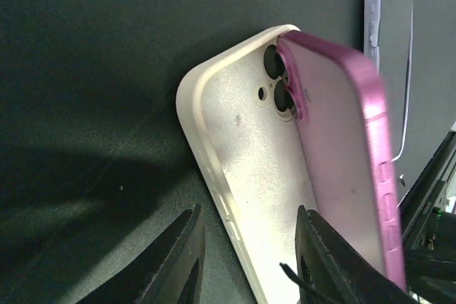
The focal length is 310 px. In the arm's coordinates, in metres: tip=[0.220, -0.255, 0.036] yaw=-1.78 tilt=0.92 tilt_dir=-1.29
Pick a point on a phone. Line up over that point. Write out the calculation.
Phone: at (389, 1)
Going straight down, the gripper lands at: (192, 205)
Error right in the picture ≈ 0.168 m
Error up in the picture ≈ 0.112 m
Picture right, in the arm's axes = (cos(yaw), sin(yaw)) = (cos(-1.78), sin(-1.78)) = (-0.208, -0.978)
Picture up, in the arm's axes = (-sin(yaw), cos(yaw)) = (0.978, -0.208)
Move = error right · picture right + error up · picture up = 0.168 · (-0.208, -0.978) + 0.112 · (0.978, -0.208) = (0.075, -0.188) m
New position = tip + move = (0.220, -0.255) + (0.075, -0.188) = (0.295, -0.443) m
Length of the move = √(0.075² + (-0.188)²) = 0.202 m
Lined up to begin with (within 0.02 m)? 0.202 ≥ 0.02, so no
